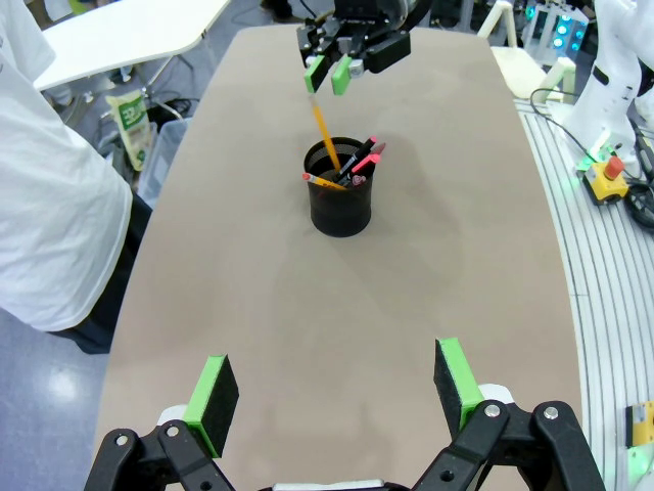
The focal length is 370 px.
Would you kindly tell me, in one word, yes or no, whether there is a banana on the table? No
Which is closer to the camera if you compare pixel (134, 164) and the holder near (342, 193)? holder near (342, 193)
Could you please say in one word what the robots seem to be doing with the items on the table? Sorting
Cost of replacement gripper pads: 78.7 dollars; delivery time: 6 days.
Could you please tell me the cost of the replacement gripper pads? 78.7 dollars
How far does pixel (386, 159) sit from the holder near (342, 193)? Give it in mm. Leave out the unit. 175
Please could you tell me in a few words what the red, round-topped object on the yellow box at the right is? An emergency stop button
